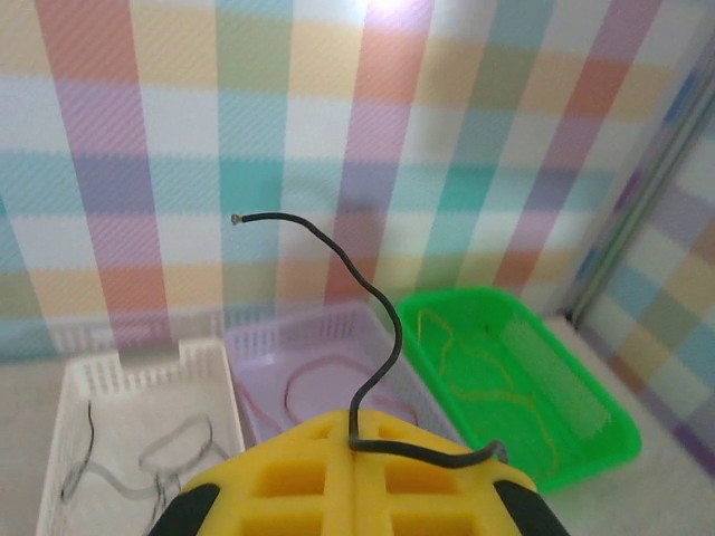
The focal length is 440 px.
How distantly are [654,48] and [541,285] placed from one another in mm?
466

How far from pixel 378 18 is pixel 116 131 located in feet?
1.146

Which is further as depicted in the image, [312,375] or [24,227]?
[312,375]

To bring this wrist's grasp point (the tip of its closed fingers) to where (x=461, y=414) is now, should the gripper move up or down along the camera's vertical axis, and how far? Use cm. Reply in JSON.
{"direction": "down", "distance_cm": 16.5}

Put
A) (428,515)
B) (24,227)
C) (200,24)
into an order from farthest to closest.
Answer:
1. (24,227)
2. (200,24)
3. (428,515)

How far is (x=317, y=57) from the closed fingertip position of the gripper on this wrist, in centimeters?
54.4

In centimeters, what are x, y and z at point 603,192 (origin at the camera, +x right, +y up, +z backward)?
(47.8, 14.5, -82.3)

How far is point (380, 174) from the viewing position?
0.669 metres

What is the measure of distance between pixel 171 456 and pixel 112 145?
1.357 feet

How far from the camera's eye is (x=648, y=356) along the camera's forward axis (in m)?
0.862

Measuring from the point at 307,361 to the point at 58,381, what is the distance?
0.384 m

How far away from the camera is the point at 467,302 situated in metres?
0.841

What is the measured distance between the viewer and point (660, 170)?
79.5cm

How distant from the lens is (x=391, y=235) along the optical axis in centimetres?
74.5

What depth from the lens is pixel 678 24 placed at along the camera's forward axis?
2.143 ft

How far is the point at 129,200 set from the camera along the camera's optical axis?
588 millimetres

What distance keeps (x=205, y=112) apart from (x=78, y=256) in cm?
27.8

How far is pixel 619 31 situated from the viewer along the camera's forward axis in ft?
2.079

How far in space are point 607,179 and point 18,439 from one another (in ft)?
3.363

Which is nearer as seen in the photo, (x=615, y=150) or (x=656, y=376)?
(x=615, y=150)

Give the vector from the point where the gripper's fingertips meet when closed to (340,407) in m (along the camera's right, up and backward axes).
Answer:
(-0.018, -0.183, -0.604)

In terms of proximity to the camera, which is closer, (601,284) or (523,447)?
(523,447)

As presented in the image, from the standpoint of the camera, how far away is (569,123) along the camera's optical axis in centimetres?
70.7

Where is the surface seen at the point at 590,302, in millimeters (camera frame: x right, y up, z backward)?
(535, -73, -975)

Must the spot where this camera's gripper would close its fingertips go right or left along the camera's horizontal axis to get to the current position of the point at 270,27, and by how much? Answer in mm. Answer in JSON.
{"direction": "left", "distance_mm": 95}

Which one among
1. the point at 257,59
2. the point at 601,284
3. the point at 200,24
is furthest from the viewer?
the point at 601,284

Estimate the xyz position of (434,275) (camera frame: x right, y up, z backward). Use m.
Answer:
(0.157, -0.011, -0.832)
